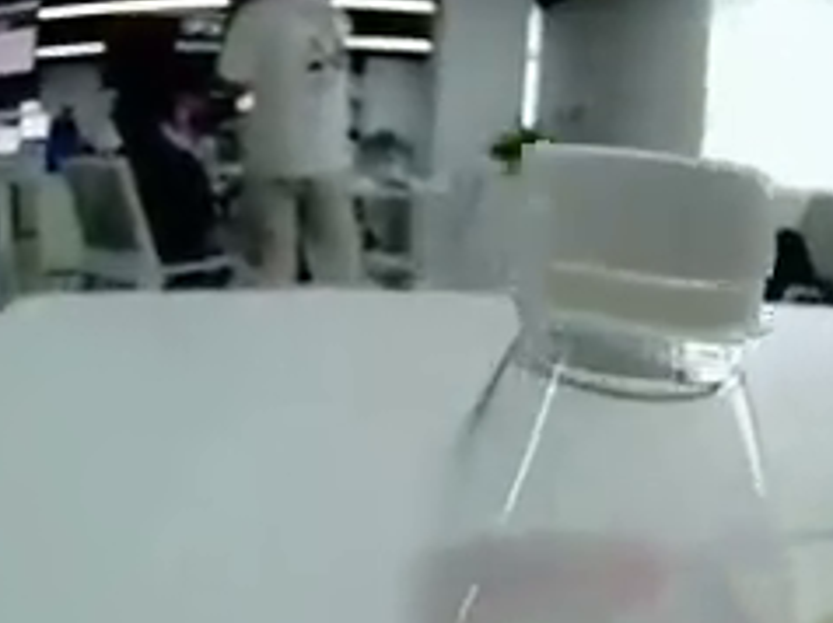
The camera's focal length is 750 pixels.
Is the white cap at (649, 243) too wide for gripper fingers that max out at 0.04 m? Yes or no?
no
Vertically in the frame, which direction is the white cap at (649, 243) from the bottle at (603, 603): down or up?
up
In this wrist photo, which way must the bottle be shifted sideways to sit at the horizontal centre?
left
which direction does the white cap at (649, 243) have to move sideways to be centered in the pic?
left
